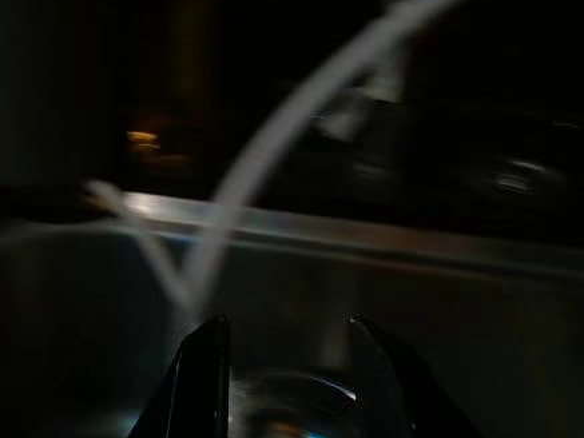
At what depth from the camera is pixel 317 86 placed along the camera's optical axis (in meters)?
0.26

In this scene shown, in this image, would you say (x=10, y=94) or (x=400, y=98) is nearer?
(x=10, y=94)

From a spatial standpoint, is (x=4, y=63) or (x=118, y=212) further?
(x=118, y=212)

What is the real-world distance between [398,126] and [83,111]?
0.682 feet

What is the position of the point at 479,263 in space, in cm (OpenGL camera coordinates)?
(12.1, -3.0, -36.0)

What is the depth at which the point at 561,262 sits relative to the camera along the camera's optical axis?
36.4 centimetres

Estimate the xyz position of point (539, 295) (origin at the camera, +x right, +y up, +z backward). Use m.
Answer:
(0.156, -0.049, -0.353)

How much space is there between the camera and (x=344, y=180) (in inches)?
15.59

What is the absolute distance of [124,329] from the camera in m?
0.38

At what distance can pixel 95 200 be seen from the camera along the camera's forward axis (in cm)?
36.7

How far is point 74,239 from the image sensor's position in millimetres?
353

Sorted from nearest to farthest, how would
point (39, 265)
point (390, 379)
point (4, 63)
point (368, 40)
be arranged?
point (390, 379) → point (368, 40) → point (4, 63) → point (39, 265)

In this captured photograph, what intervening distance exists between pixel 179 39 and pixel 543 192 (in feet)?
0.91

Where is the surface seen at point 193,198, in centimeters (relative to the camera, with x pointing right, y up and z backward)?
(-7.0, 1.4, -37.5)

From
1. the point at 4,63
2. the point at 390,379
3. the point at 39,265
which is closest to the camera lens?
the point at 390,379

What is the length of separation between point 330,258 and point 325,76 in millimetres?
140

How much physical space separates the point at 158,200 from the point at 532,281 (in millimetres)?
253

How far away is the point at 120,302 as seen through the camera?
0.37 metres

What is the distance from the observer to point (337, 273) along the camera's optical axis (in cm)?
36.5

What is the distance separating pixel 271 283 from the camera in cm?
37.1

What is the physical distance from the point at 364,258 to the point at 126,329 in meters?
0.18

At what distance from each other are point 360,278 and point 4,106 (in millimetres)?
249

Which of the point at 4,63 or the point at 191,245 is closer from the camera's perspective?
the point at 4,63
